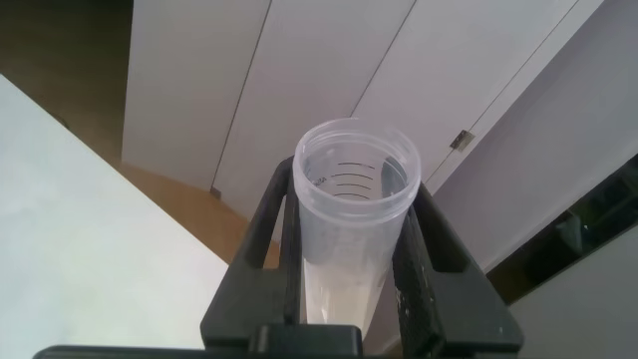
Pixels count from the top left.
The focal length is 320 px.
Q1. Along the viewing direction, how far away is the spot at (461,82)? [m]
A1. 0.678 m

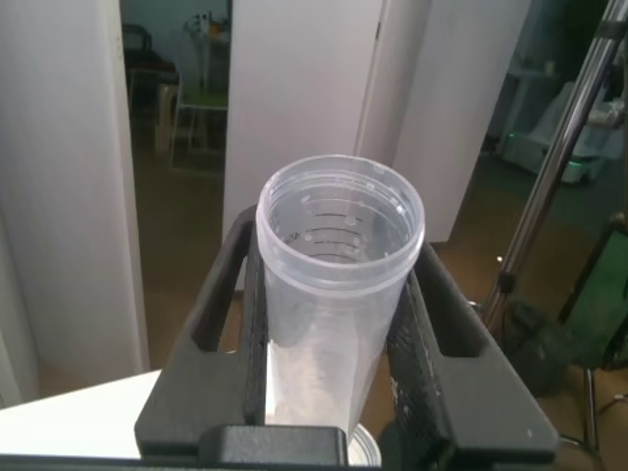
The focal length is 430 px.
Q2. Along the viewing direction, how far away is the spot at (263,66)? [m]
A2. 1.113 m

